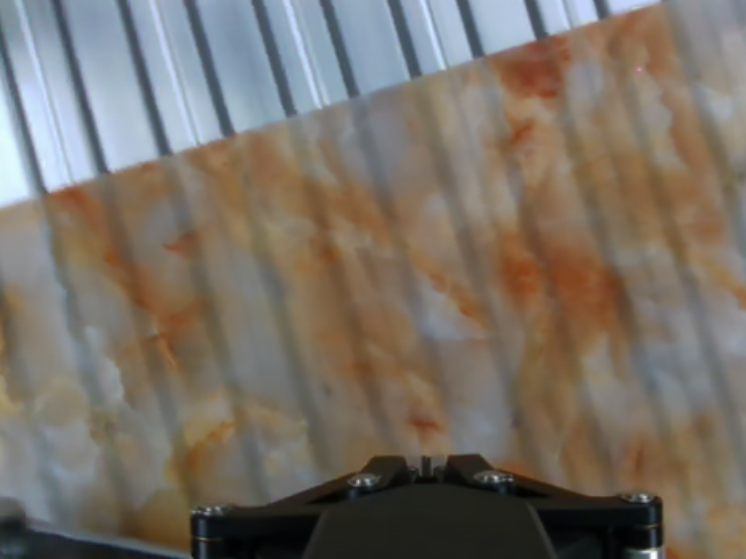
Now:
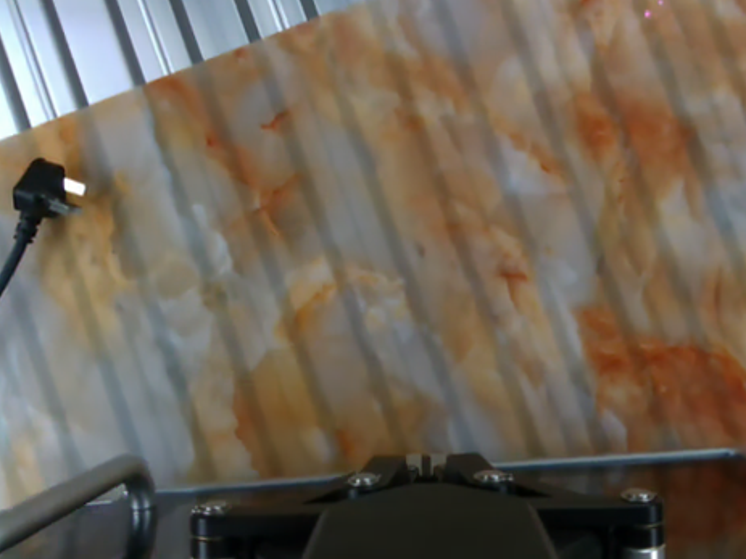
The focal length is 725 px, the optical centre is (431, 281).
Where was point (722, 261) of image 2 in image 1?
[647, 425]
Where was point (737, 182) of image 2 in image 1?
[666, 342]
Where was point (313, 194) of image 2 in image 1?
[216, 323]
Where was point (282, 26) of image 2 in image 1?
[196, 142]
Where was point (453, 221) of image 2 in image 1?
[364, 362]
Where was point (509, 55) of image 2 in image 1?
[434, 190]
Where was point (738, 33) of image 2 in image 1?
[677, 184]
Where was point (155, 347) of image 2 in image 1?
[36, 477]
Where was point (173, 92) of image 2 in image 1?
[74, 204]
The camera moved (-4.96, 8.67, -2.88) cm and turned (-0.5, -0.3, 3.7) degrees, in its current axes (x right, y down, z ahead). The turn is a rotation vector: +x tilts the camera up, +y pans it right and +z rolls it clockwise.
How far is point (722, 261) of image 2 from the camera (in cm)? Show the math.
Match in image 1: (647, 425)
Lens distortion: small
With the camera's turn undone = (647, 425) rotated by (0.5, 0.3, -3.7) degrees = (659, 404)
Shift in y = 404 − 261 = 143 px
Pixels from centre = 404 − 281 = 123 px
Depth = (focal length × move down − pixels from centre × move ahead) ÷ shift = (725 × 8.67 − 123 × (-2.88)) ÷ 143 = (6285.75 − (-354.24)) ÷ 143 = 6639.99 ÷ 143 = 46.4 cm
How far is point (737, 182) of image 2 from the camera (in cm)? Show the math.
Match in image 1: (666, 342)
Lens distortion: small
With the camera's turn undone = (666, 342) rotated by (0.5, 0.3, -3.7) degrees = (673, 320)
Shift in y = 320 − 182 = 138 px
Pixels from centre = 320 − 281 = 39 px
Depth = (focal length × move down − pixels from centre × move ahead) ÷ shift = (725 × 8.67 − 39 × (-2.88)) ÷ 138 = (6285.75 − (-112.32)) ÷ 138 = 6398.07 ÷ 138 = 46.4 cm
